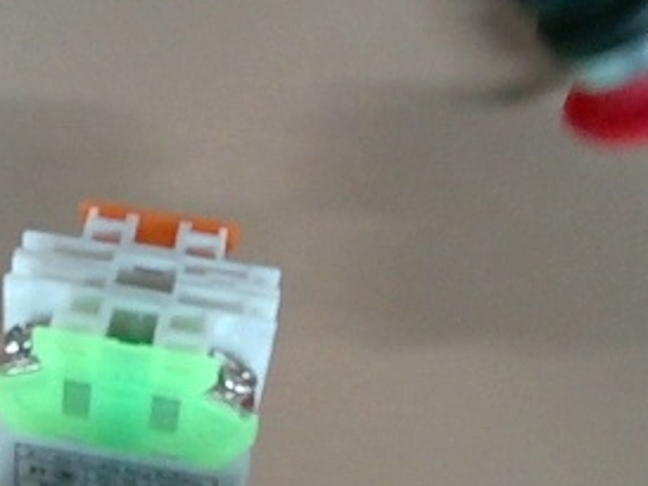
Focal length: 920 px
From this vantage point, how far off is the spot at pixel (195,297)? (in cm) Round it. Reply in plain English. That's 12 cm.
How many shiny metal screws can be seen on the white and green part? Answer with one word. Two
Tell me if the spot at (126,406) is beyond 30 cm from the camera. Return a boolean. False
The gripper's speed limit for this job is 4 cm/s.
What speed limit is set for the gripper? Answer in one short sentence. The gripper's speed limit is 4 cm/s.
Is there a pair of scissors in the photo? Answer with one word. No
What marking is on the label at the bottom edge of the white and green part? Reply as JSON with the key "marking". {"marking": "small dark printed text"}
